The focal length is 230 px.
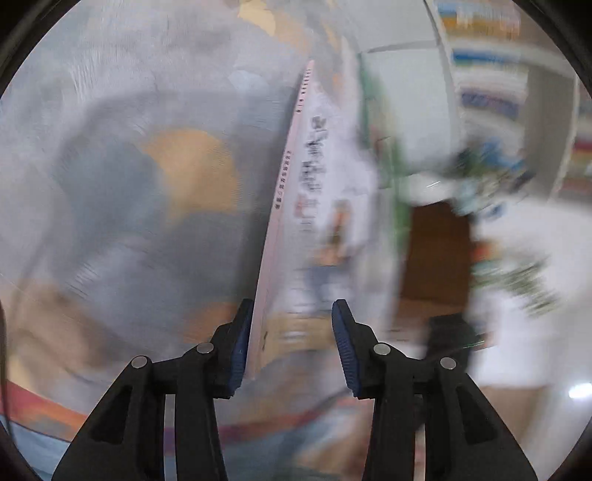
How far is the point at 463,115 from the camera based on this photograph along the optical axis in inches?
14.65

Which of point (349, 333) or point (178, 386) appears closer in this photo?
point (178, 386)

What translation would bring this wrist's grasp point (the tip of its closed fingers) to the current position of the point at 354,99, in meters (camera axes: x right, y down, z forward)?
(0.069, -0.202, 0.083)

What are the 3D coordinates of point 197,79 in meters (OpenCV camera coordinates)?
(-0.042, -0.074, 0.074)

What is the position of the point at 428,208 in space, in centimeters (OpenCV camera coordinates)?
(43.7, -12.3, 64.3)

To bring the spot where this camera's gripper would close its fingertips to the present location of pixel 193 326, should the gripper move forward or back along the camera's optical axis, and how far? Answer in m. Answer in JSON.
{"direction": "back", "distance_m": 0.043}

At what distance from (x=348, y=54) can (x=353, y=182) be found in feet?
0.585

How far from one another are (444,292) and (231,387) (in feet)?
2.046

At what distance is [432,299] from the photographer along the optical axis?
520 millimetres

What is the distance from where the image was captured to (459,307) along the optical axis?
47.0cm

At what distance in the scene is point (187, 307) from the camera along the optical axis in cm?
8.5

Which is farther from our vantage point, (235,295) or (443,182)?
(443,182)

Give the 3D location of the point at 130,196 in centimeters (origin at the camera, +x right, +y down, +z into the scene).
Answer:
(-5.6, -1.7, 6.2)

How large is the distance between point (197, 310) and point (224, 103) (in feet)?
0.310

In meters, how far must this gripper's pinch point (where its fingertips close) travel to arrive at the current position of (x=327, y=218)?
0.076

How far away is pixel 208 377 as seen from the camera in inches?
2.43

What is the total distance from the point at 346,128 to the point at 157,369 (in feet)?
0.761

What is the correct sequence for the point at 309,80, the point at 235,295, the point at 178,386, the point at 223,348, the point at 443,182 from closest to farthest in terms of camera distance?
the point at 178,386, the point at 223,348, the point at 235,295, the point at 309,80, the point at 443,182

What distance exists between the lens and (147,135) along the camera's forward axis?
2.49 inches

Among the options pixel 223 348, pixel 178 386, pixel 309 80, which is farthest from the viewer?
pixel 309 80

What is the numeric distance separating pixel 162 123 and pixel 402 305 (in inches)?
26.74

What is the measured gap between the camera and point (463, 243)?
535mm

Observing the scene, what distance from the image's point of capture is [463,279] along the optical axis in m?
0.492

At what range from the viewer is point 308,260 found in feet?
0.508

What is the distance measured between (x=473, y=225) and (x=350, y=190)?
59.3 centimetres

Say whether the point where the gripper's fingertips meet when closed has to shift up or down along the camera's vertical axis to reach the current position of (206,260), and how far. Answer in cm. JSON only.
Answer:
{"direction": "up", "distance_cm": 2.9}

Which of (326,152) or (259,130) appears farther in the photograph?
(326,152)
